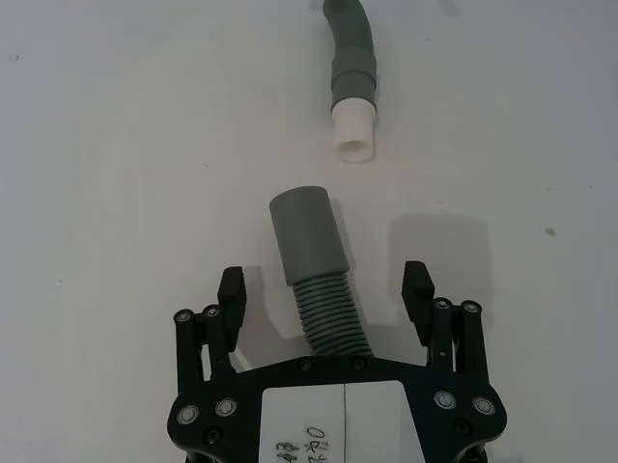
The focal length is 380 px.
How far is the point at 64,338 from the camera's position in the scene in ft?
0.533

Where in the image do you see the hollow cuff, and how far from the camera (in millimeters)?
[307, 236], 163 millimeters

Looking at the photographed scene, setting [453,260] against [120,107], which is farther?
[120,107]

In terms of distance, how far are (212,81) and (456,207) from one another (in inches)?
6.19

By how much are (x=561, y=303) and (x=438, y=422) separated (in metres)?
0.106

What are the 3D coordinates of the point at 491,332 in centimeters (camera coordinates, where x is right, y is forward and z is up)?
(7.7, 16.1, -4.3)

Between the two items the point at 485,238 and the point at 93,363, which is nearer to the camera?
the point at 93,363

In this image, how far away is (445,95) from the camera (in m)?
0.219

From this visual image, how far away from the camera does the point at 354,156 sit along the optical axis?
0.199 metres

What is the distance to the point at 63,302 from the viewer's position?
16.9 centimetres

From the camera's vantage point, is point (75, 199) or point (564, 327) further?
point (75, 199)

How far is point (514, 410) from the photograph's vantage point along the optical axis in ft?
0.485

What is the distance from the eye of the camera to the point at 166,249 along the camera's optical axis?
180 millimetres

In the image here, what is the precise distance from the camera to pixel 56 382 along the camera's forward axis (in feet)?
0.507

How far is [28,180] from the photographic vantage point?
197 mm

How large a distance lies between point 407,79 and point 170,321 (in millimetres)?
186

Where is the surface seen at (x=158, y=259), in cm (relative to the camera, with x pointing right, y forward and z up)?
(-7.1, 17.8, -1.3)

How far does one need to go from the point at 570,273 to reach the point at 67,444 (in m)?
0.223
